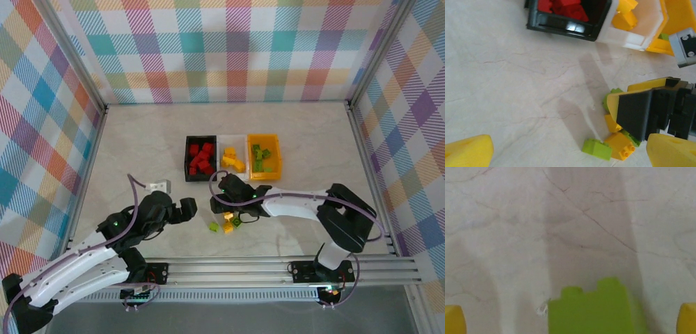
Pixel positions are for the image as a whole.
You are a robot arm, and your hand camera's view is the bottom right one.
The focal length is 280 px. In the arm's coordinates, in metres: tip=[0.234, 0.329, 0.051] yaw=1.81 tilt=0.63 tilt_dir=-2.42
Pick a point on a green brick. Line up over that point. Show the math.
Green brick: pixel (597, 319)
Spot straight below the gripper: (577, 312)
Offset right in the picture ~ 0.007 m
Offset up in the picture ~ -0.002 m
Picture right, in the arm's axes = (cos(yaw), sin(yaw)) = (cos(1.81), sin(1.81)) = (-0.237, 0.972)
Picture up, in the arm's axes = (-sin(yaw), cos(yaw)) = (-0.972, -0.237)
Move = offset right * picture right + offset up * picture up = 0.007 * (-0.237, 0.972) + (-0.002) * (-0.972, -0.237) = (0.000, 0.007) m
New position = tip + move = (0.234, 0.329) + (0.000, 0.007) = (0.234, 0.336) m
Distance to move = sqrt(0.000**2 + 0.007**2) = 0.007 m
Lined up before moving (within 0.02 m)? 0.007 < 0.02, so yes
